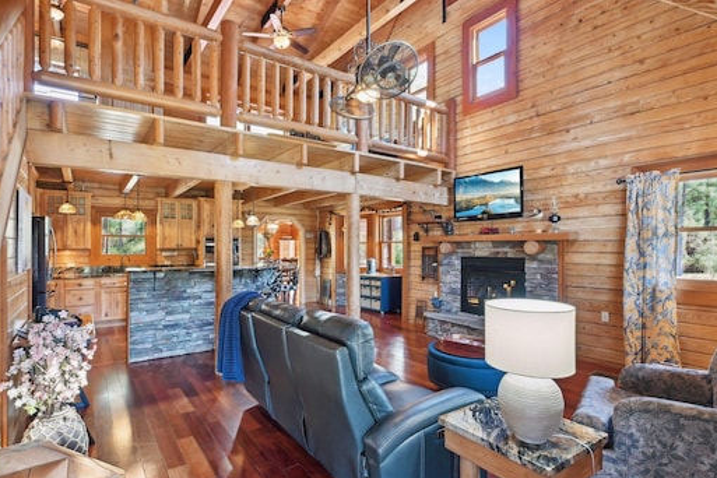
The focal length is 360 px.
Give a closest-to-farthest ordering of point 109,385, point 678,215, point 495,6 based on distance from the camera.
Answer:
point 109,385 → point 678,215 → point 495,6

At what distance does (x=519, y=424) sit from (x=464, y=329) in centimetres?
406

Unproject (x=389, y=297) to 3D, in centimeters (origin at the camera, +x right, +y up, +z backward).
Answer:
(63, -130, -809)

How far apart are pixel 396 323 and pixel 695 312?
13.4 ft

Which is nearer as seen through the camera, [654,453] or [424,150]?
[654,453]

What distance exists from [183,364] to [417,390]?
3302 mm

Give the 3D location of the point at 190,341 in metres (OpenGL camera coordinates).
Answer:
(-2.39, -1.46, -4.88)

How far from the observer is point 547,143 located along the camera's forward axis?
542cm

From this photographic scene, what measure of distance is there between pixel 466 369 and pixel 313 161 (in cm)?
347

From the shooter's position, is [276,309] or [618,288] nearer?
[276,309]

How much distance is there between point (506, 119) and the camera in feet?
19.3

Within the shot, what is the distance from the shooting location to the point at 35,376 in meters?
2.05

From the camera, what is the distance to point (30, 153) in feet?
9.78

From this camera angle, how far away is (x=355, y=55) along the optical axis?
12.1ft

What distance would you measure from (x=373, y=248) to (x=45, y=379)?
7.55 meters

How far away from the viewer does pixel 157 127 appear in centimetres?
346

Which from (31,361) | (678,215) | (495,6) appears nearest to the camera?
(31,361)

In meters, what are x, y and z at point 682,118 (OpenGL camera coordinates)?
(3.46, 1.29, -4.33)

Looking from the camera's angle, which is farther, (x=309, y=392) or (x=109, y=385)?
(x=109, y=385)

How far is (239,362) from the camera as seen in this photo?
3.12m

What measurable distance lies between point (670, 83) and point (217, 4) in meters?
6.05

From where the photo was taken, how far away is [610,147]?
15.8 ft

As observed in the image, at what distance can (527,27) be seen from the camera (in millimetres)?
5704
